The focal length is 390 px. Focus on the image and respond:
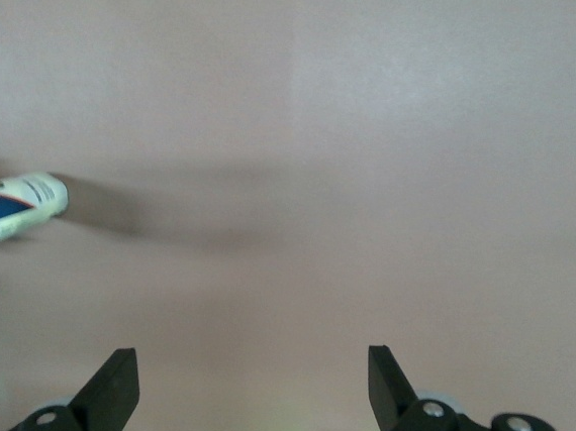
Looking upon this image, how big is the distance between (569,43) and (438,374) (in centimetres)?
51.2

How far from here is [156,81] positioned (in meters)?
0.55

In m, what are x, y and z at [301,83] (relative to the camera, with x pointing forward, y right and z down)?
(0.540, 0.019, -0.184)

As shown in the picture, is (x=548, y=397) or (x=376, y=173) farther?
(x=548, y=397)

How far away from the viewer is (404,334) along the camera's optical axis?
0.62 m

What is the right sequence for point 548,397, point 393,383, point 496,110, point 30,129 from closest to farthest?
point 393,383, point 496,110, point 30,129, point 548,397

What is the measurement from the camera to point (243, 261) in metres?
0.61

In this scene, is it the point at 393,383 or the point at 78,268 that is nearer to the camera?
the point at 393,383

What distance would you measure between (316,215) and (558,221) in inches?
13.57

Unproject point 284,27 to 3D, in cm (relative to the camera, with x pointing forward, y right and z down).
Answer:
(52.4, -0.5, -25.4)

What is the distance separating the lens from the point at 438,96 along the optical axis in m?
0.53

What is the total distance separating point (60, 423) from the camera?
0.10 metres

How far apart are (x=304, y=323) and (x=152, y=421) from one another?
0.35 m

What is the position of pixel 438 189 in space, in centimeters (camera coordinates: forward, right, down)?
(56.4, 21.5, -3.8)

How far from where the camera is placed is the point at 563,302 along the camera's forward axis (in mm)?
593

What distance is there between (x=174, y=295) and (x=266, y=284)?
153mm

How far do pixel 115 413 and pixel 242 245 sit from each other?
1.567ft

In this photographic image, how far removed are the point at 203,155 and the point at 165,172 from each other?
0.07 meters

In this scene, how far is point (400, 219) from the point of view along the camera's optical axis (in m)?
0.58

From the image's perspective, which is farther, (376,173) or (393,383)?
(376,173)

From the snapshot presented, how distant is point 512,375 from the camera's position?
62.9 centimetres

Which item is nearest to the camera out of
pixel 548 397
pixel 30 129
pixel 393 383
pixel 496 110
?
pixel 393 383

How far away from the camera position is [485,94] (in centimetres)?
52.8
